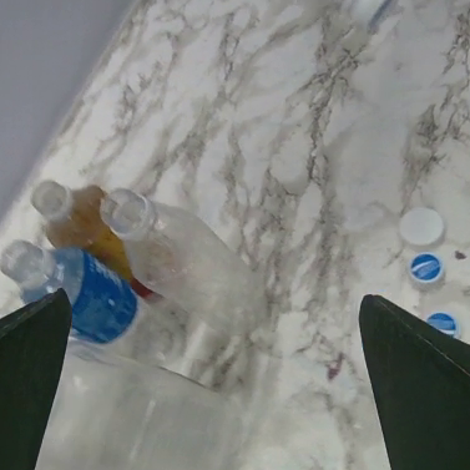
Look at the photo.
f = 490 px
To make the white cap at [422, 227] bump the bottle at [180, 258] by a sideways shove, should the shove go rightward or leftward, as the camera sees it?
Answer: leftward
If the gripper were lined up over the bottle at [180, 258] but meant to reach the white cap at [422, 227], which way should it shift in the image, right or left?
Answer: right
